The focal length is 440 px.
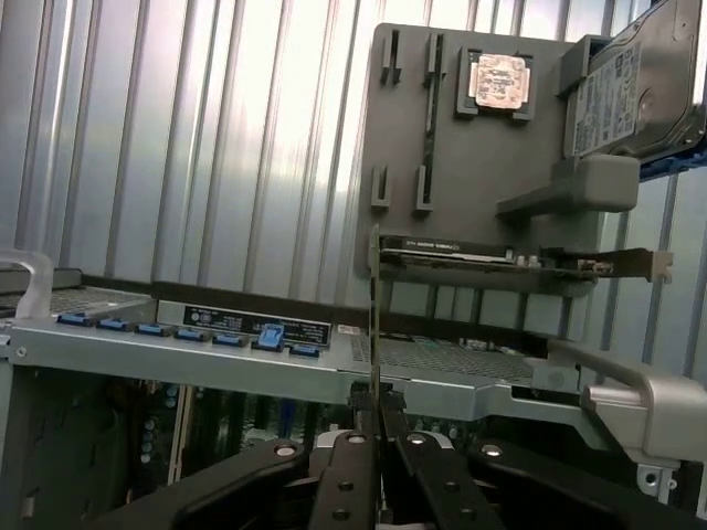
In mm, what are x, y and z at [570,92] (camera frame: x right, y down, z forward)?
(181, -148, 358)

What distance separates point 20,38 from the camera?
36.5 centimetres

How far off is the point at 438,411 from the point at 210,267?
9.38 inches

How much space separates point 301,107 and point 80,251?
22.4 centimetres

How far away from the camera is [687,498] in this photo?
0.21 m

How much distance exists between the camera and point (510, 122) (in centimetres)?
36.7

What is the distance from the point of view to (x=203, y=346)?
217 millimetres

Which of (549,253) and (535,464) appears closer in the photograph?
(535,464)

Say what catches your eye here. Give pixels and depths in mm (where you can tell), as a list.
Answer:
- ram (375,320)
- holder tray (474,166): 367 mm

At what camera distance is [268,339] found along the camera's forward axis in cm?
23.6

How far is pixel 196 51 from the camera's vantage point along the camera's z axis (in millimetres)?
368

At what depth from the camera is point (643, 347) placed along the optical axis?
0.39 m

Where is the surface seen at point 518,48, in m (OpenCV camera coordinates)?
(0.142, -0.190, 0.367)

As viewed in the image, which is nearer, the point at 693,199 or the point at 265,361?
the point at 265,361

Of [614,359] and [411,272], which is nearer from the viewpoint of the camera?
[614,359]

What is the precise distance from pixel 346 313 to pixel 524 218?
0.538 ft

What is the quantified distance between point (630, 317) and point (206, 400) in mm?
373

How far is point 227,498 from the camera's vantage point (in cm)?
8.3
